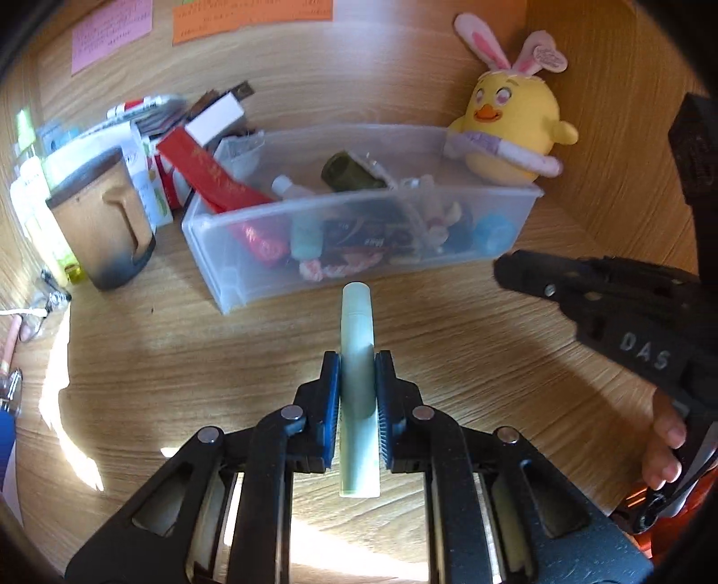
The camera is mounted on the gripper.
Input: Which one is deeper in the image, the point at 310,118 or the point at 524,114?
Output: the point at 310,118
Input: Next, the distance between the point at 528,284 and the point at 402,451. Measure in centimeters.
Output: 10.3 cm
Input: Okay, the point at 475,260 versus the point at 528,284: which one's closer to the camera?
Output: the point at 528,284
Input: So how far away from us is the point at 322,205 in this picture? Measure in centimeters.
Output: 14.1 cm
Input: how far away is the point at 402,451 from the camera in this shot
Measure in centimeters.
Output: 6.7 cm
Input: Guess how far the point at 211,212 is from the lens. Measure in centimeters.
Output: 14.9 cm
